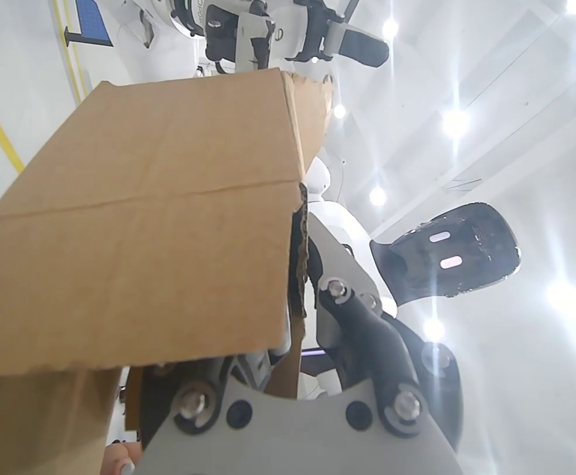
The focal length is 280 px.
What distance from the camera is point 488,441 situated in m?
3.731

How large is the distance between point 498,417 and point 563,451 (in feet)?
2.706

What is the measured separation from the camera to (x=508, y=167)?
11.735 ft

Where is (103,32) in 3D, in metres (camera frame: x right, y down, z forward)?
(-1.824, -2.006, 2.569)

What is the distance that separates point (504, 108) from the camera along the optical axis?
3463 mm

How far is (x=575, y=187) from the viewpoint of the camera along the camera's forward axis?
2861 mm

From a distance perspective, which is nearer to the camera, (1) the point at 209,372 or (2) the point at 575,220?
(1) the point at 209,372

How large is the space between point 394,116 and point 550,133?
87.90 inches

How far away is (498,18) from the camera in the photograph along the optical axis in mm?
3158

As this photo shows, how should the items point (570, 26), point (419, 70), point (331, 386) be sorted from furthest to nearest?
point (419, 70) → point (570, 26) → point (331, 386)

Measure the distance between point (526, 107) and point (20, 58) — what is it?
5139 millimetres

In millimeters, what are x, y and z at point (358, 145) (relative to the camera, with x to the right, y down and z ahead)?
(1348, -1761, 5185)

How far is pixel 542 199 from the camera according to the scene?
3.200 meters

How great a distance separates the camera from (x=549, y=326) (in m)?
3.126

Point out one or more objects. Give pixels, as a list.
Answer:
- carton wall (136, 231)

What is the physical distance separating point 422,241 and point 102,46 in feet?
12.139

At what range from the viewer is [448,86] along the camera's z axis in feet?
12.808

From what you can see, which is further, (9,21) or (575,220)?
(575,220)
